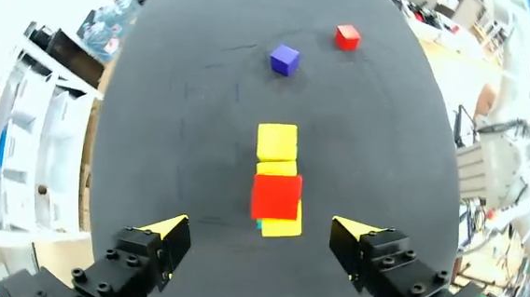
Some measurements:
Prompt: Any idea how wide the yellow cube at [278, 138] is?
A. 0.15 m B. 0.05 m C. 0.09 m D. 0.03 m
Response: D.

